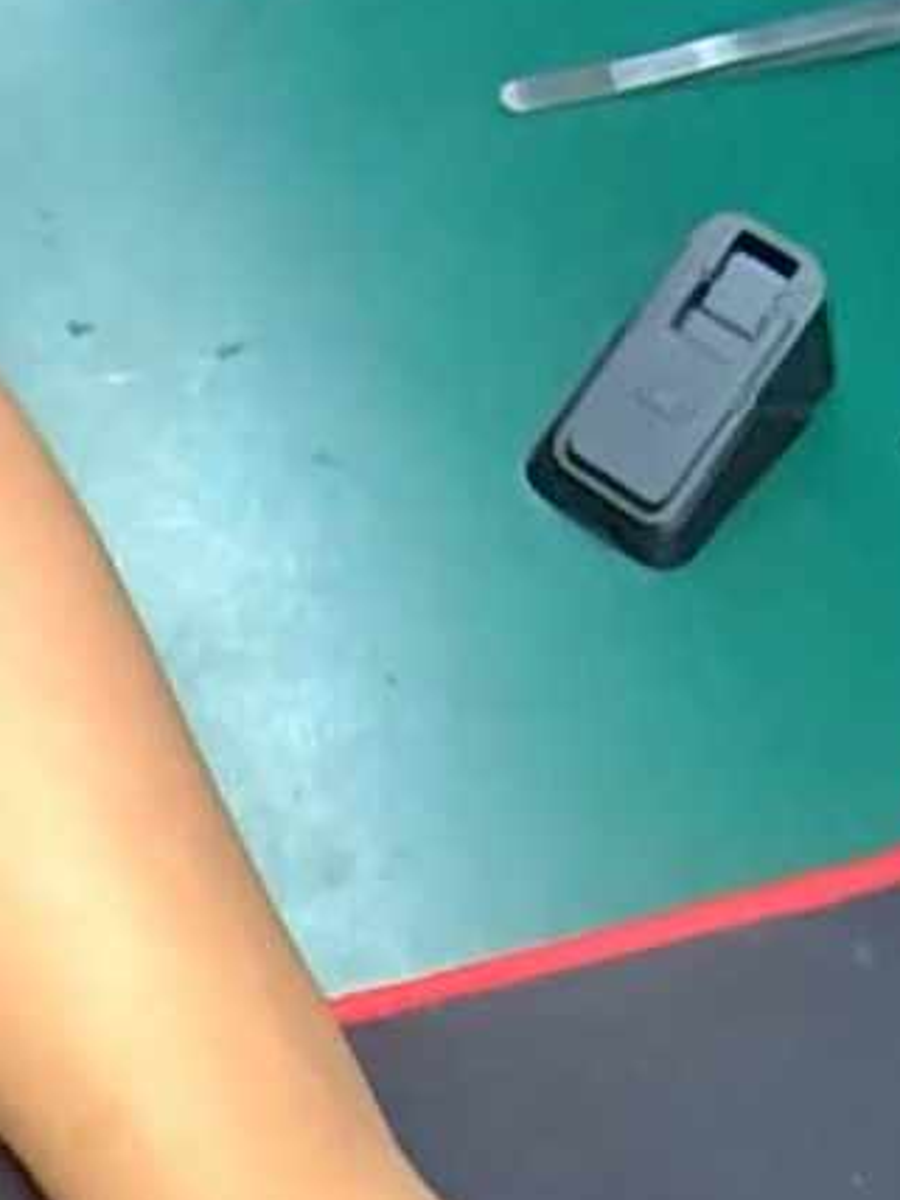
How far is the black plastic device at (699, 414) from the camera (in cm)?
41.0
